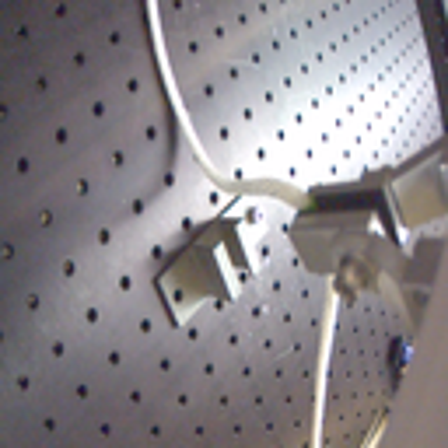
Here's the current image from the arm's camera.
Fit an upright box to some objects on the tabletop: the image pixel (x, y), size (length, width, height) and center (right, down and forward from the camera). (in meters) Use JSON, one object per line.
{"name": "metal bracket", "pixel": [211, 267], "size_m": [0.089, 0.036, 0.027], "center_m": [0.001, 0.018, 0.242]}

